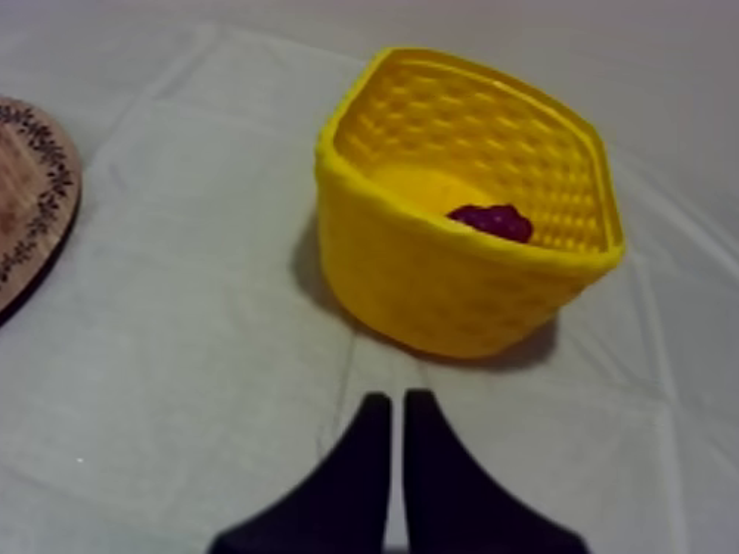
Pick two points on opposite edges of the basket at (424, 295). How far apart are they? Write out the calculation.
Physical size ≈ 16.1 cm
Edge pixels: (317, 141), (597, 281)
Size in the image = √((597 - 317)² + (281 - 141)²) = 313 px
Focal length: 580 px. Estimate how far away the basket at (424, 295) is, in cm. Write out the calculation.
Depth = focal length × physical size / size in the image = 580 × 16.1 / 313 = 29.8 cm
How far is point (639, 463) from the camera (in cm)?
33.4
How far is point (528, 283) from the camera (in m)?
0.288
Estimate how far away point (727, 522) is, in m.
0.318
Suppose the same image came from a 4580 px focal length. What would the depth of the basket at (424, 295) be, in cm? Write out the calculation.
Depth = focal length × physical size / size in the image = 4580 × 16.1 / 313 = 235.6 cm
